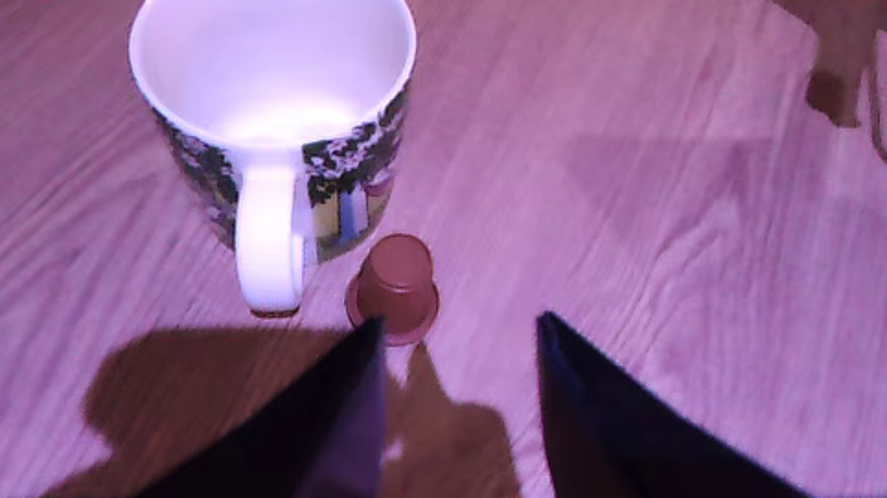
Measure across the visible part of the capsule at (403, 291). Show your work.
Actual span ~ 3.0 cm
Endpoints: (360, 269), (438, 310)
Span in pixels = sqrt((438 - 360)**2 + (310 - 269)**2) = 88 px
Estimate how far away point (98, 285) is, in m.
0.277
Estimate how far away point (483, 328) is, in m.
0.275
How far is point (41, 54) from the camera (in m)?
0.335
